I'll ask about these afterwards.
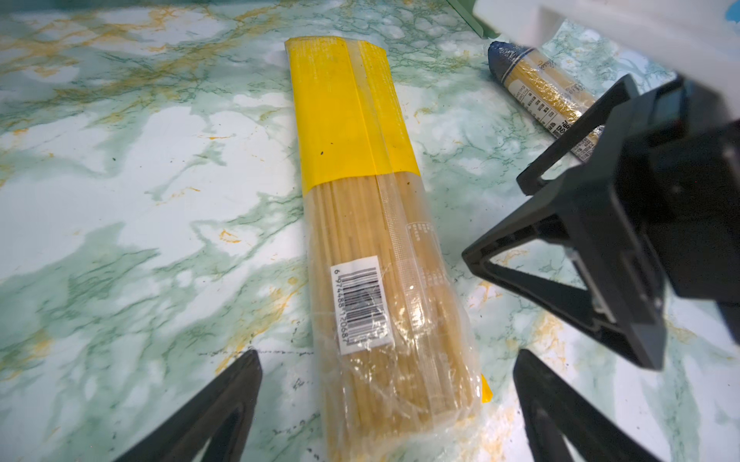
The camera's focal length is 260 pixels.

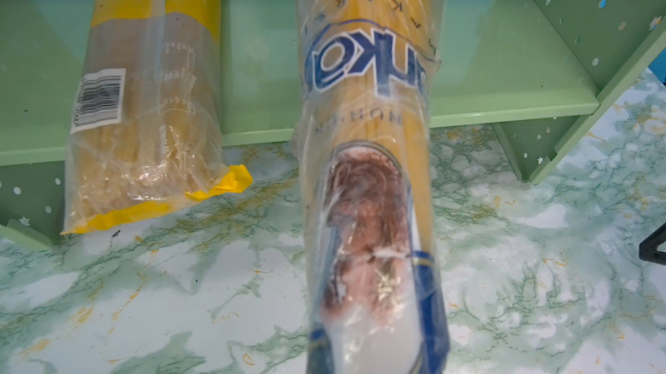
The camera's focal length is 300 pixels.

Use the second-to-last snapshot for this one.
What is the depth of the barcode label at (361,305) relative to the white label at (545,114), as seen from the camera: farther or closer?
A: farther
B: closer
B
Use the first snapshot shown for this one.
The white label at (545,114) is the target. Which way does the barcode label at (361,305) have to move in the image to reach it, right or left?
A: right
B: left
A
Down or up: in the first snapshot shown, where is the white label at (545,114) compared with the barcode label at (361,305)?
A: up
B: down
A
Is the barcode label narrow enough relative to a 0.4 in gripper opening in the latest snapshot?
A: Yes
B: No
B
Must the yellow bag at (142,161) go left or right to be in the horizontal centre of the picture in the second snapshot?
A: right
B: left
A
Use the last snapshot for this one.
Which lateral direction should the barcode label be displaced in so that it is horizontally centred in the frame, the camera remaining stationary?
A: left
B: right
B
